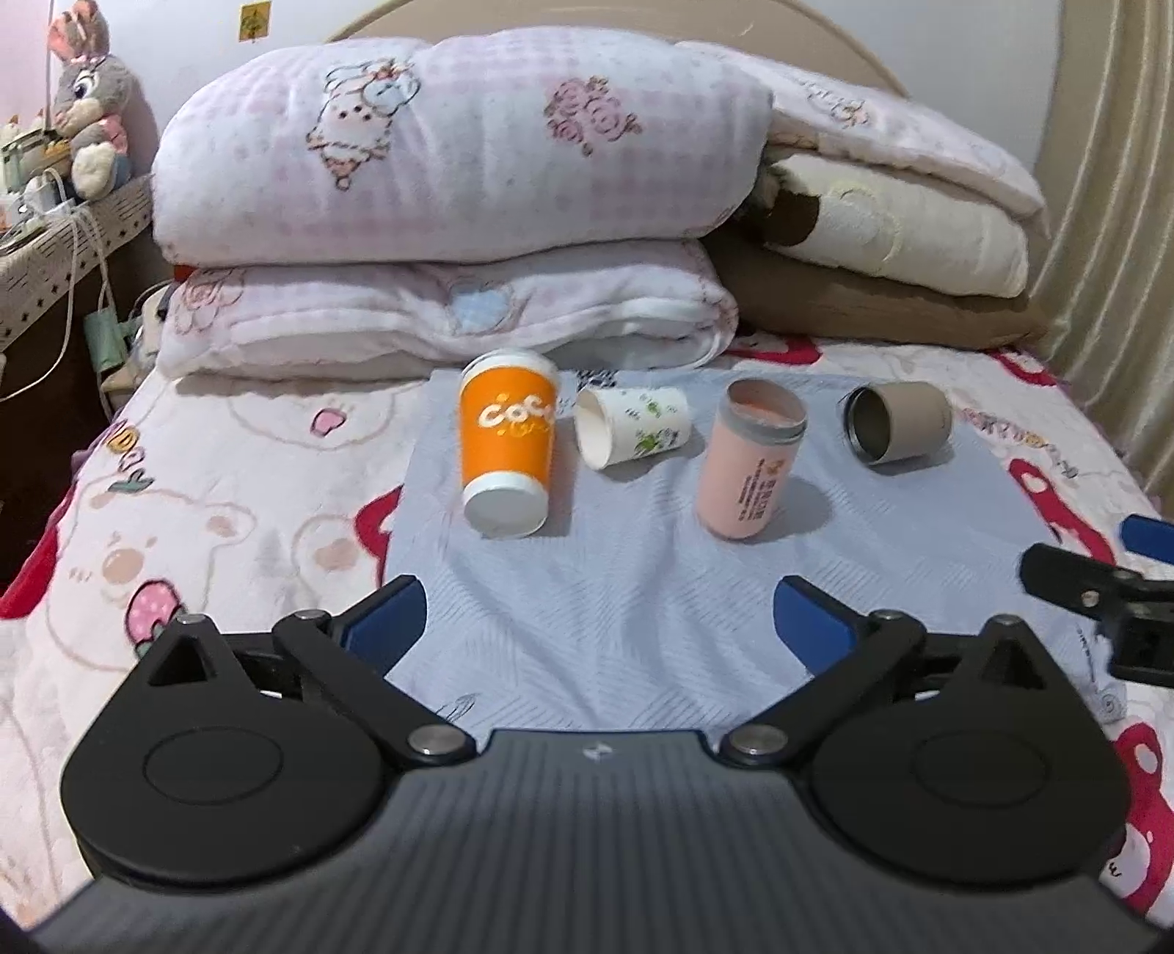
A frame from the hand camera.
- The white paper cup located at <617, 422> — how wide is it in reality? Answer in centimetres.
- Probably around 5.6 centimetres.
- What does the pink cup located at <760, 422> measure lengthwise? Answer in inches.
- I make the pink cup located at <760, 422> about 4.6 inches.
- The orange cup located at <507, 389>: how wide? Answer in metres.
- Probably around 0.067 metres.
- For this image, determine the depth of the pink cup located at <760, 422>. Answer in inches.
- Estimated at 12.9 inches.
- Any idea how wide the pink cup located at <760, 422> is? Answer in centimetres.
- 5.8 centimetres
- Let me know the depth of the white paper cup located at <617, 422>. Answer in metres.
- The camera is 0.414 metres from the white paper cup located at <617, 422>.
